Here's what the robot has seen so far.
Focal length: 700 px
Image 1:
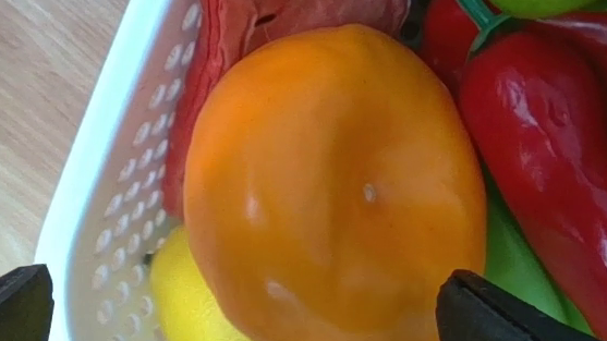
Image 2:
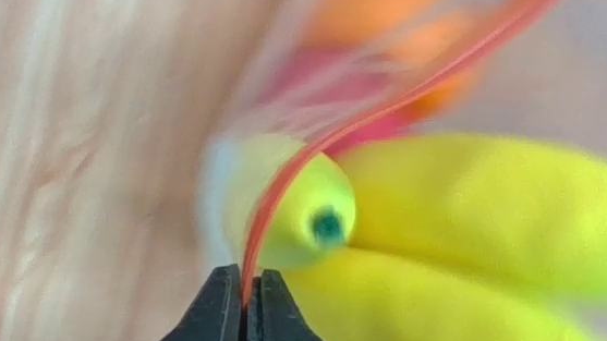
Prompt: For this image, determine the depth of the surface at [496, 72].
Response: 452 mm

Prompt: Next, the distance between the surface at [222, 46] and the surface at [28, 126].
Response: 99 mm

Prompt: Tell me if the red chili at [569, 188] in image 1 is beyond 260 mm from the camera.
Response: no

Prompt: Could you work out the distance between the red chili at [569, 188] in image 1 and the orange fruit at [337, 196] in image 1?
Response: 55 mm

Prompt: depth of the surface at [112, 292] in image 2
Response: 306 mm

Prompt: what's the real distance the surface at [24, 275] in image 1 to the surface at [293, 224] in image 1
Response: 56 mm

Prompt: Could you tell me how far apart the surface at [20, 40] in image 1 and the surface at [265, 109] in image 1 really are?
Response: 142 mm

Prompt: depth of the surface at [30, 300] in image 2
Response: 284 mm

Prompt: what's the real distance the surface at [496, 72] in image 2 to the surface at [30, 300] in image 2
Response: 310 mm

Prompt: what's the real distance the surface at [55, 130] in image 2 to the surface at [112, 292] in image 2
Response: 76 mm

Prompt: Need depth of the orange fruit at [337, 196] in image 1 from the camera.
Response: 156 mm

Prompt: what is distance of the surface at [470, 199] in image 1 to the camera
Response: 177 mm

